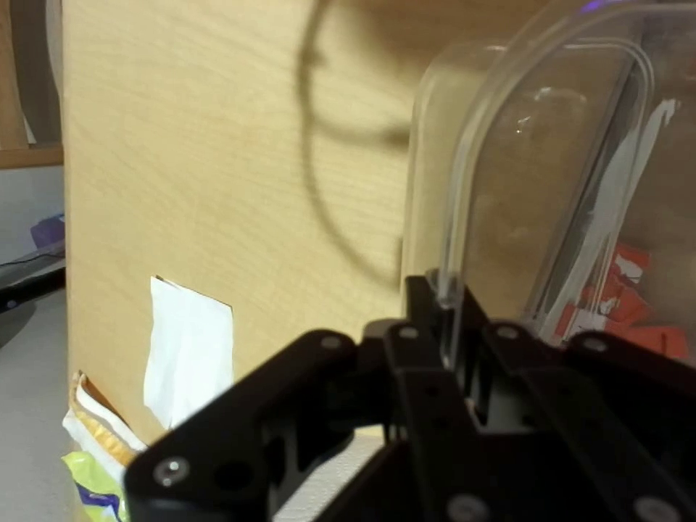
Query: Give the depth of point (225, 317) relative to the camera. A rough figure will do.
Result: That's 45 cm.
Query: Measure how far point (50, 189) and point (502, 90) are from each other. A rough figure will do.
Result: My estimate is 128 cm.
Query: Looking at this photo, what's the depth of point (565, 243)? A rough figure will do.
Result: Point (565, 243) sits about 27 cm away.
Query: how far away is point (502, 90) from the camera in this shot
A rough figure will do.
Result: Maybe 14 cm.
Query: Need depth of point (50, 189) from the camera. A rough figure will do.
Result: Approximately 119 cm.
Query: What distance separates point (299, 67) from the camera? A rough figure will do.
Result: About 35 cm.
Query: What is the true 3D distance from point (299, 67) to point (565, 243)? A rough figure will do.
Result: Roughly 20 cm in a straight line.
Query: What is the direct line distance between point (588, 410) and point (258, 105)? A rough figure will do.
Result: Best guess: 33 cm.
